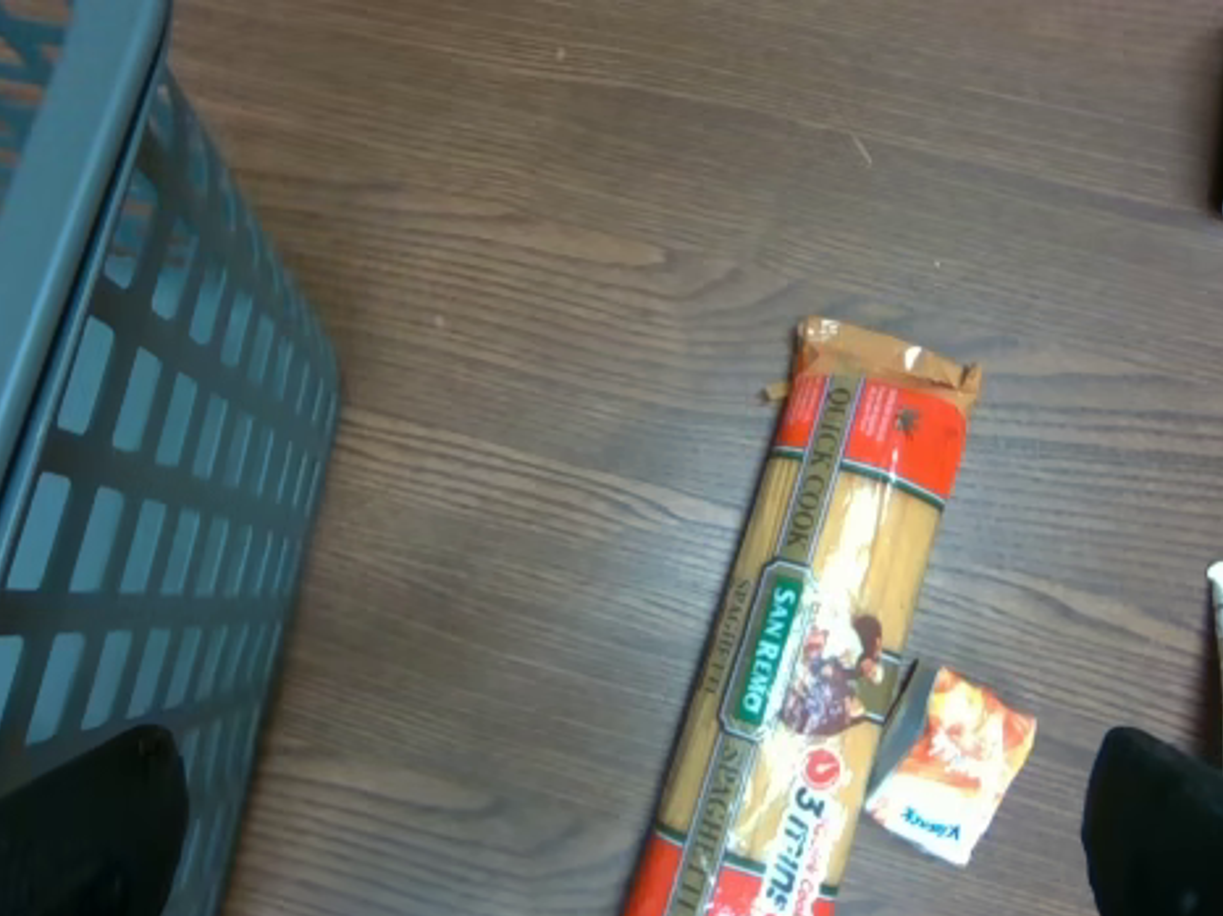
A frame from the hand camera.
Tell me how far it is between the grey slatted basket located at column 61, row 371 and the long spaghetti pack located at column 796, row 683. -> Roughly 0.299m.
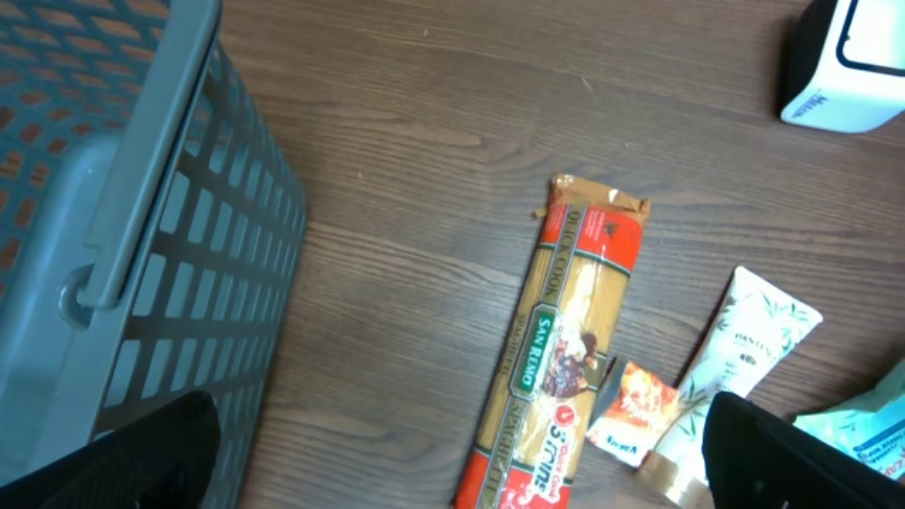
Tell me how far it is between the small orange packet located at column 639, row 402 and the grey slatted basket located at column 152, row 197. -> Roughly 0.362m.
